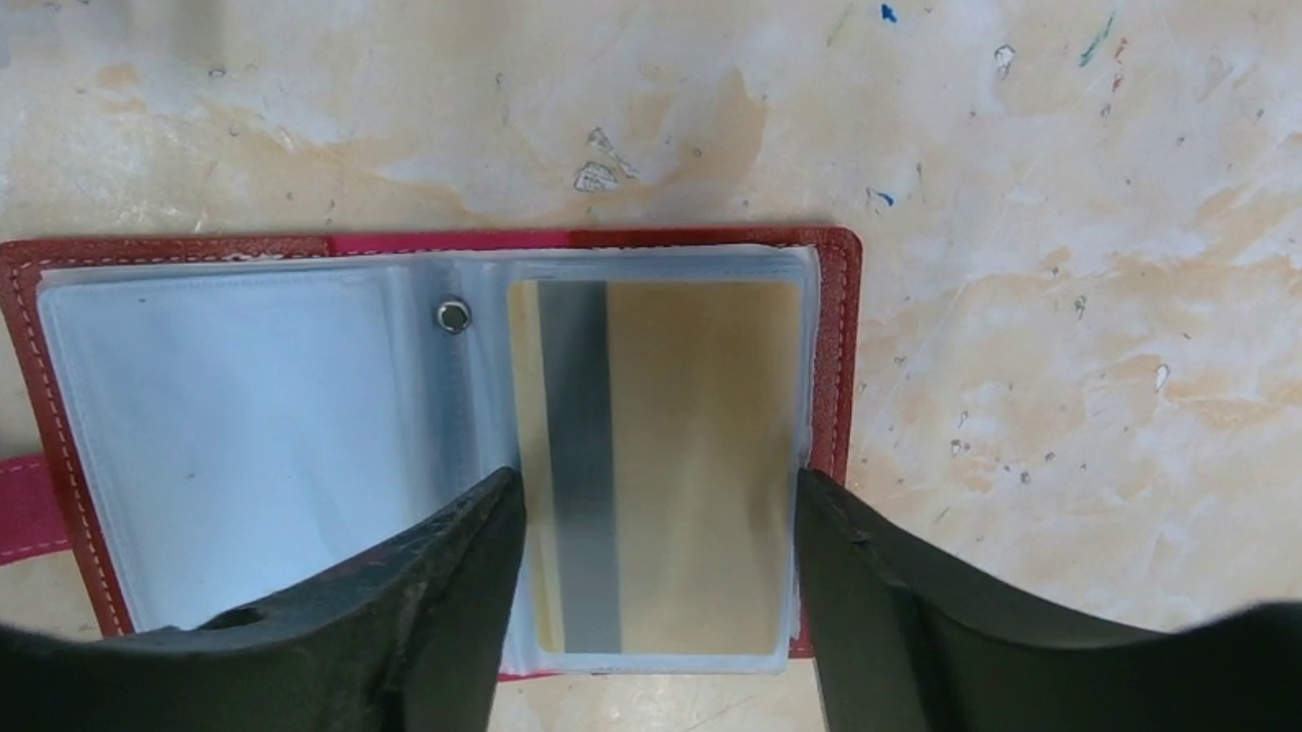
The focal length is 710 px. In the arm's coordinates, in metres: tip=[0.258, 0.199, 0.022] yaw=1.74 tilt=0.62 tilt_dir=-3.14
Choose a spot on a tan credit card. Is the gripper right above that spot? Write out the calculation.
Tan credit card: at (657, 362)
Going straight down, the gripper lands at: (661, 480)
Gap right in the picture ≈ -0.002 m
Gap up in the picture ≈ 0.026 m
Picture right, in the arm's axes = (cos(yaw), sin(yaw)) = (cos(1.74), sin(1.74)) = (-0.168, 0.986)
Picture up, in the arm's axes = (-sin(yaw), cos(yaw)) = (-0.986, -0.168)
Move = gap right · picture right + gap up · picture up = -0.002 · (-0.168, 0.986) + 0.026 · (-0.986, -0.168) = (-0.025, -0.006) m
Target = tip + move = (0.258, 0.199) + (-0.025, -0.006) = (0.233, 0.193) m
Length of the move = √((-0.025)² + (-0.006)²) = 0.026 m
Lined up (within 0.02 m)? 0.026 ≥ 0.02, so no
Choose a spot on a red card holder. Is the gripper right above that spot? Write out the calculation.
Red card holder: at (27, 500)
Going straight down, the gripper lands at: (661, 480)
Gap right in the picture ≈ -0.125 m
Gap up in the picture ≈ -0.001 m
Picture right, in the arm's axes = (cos(yaw), sin(yaw)) = (cos(1.74), sin(1.74)) = (-0.168, 0.986)
Picture up, in the arm's axes = (-sin(yaw), cos(yaw)) = (-0.986, -0.168)
Move = gap right · picture right + gap up · picture up = -0.125 · (-0.168, 0.986) + (-0.001) · (-0.986, -0.168) = (0.022, -0.123) m
Target = tip + move = (0.258, 0.199) + (0.022, -0.123) = (0.280, 0.076) m
Length of the move = √(0.022² + (-0.123)²) = 0.125 m
Lined up (within 0.02 m)? 0.125 ≥ 0.02, so no
